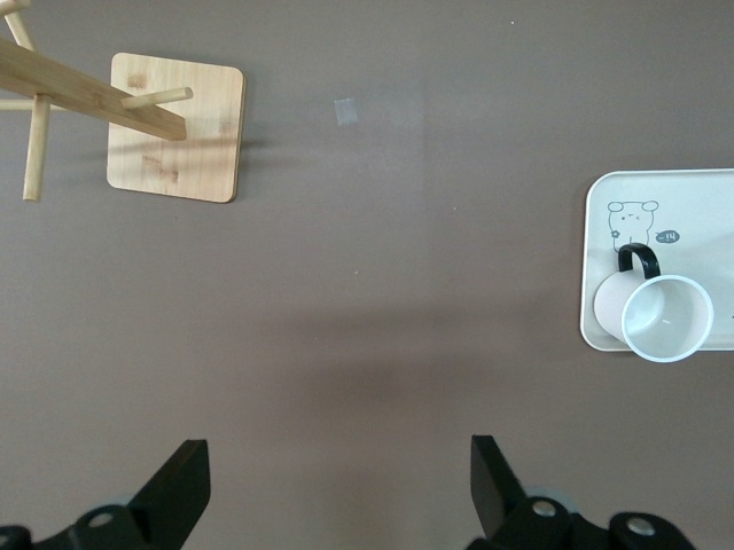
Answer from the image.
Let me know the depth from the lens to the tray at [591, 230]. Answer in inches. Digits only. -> 21.1
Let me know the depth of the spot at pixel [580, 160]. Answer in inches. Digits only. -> 20.7
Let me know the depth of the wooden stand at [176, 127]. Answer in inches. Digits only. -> 20.2
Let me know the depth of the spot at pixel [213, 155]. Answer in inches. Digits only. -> 21.0
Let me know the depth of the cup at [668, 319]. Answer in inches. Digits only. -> 21.4
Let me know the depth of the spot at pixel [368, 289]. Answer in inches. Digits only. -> 22.1
